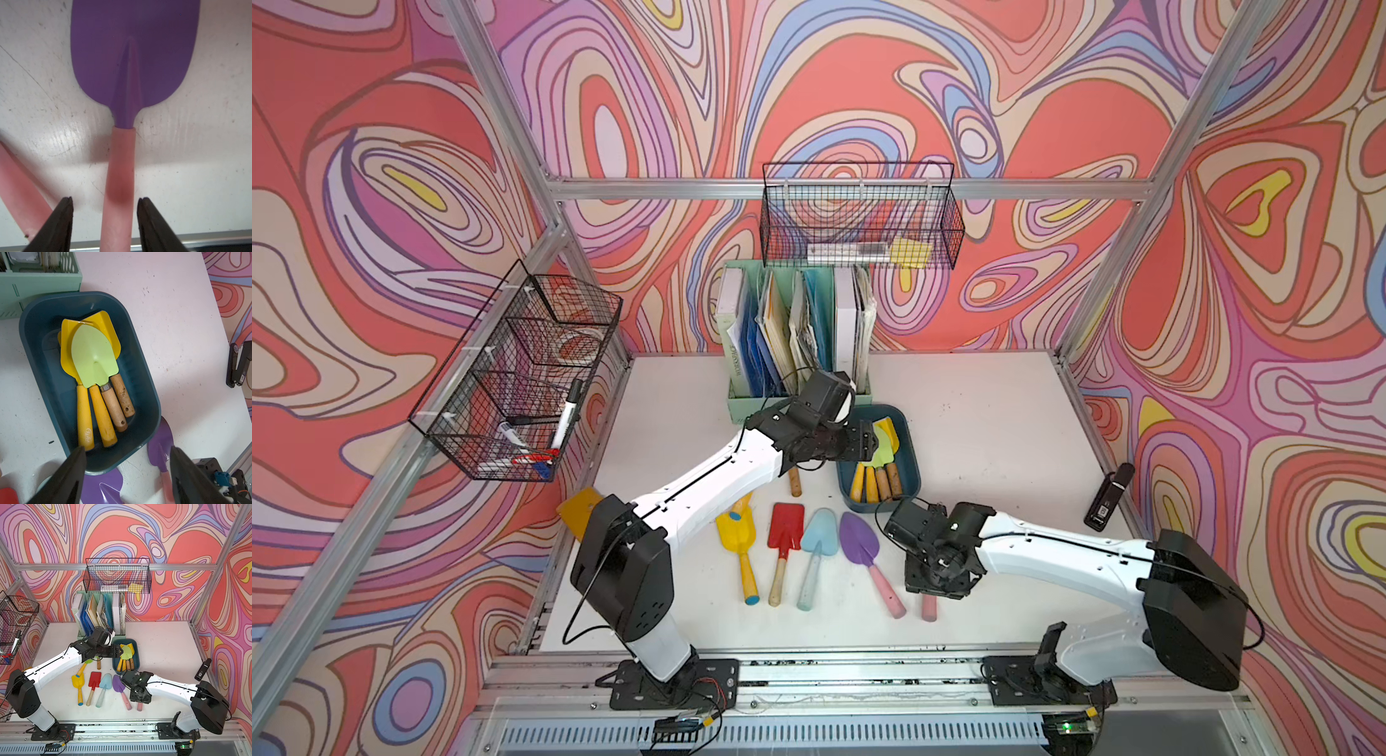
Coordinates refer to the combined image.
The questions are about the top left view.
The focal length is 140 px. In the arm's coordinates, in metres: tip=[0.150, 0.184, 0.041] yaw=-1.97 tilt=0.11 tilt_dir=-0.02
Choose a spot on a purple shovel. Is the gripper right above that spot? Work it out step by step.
Purple shovel: pixel (133, 55)
Where the gripper would land: (109, 199)
Offset right in the image: about 0.014 m
Offset up in the image: about 0.088 m
Image right, in the arm's axes = (cos(yaw), sin(yaw)) = (cos(-1.97), sin(-1.97)) = (-0.389, -0.921)
Image up, in the arm's axes = (-sin(yaw), cos(yaw)) = (0.921, -0.389)
Move = offset right * image right + offset up * image up = 0.014 * (-0.389, -0.921) + 0.088 * (0.921, -0.389) = (0.076, -0.047) m
Goal = tip + move = (0.150, 0.184) + (0.076, -0.047) = (0.226, 0.137) m
Length of the move = sqrt(0.076^2 + (-0.047)^2) = 0.089 m
Lined up (within 0.02 m)? 0.089 >= 0.02, so no
